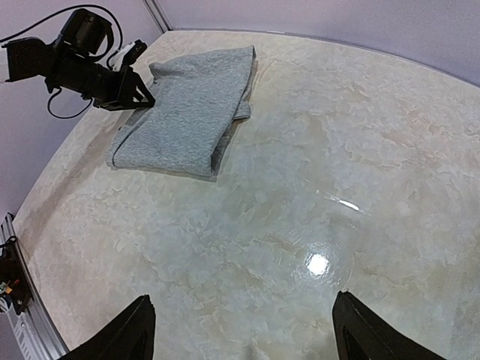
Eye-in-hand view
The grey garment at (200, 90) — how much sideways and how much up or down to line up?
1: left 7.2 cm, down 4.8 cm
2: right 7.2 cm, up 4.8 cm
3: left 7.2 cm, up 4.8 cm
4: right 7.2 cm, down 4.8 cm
3
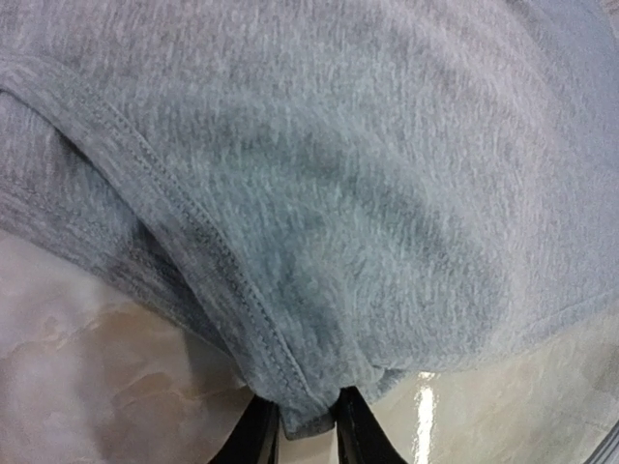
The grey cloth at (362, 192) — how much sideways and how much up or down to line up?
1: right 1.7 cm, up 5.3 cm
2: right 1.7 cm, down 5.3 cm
1
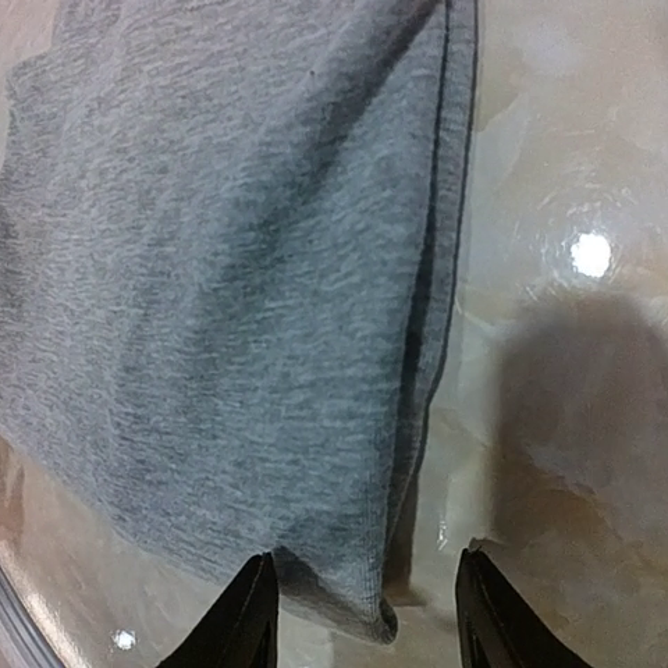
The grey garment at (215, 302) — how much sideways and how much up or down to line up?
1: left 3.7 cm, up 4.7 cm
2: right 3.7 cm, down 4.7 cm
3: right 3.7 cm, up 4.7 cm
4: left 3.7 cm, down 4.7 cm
1
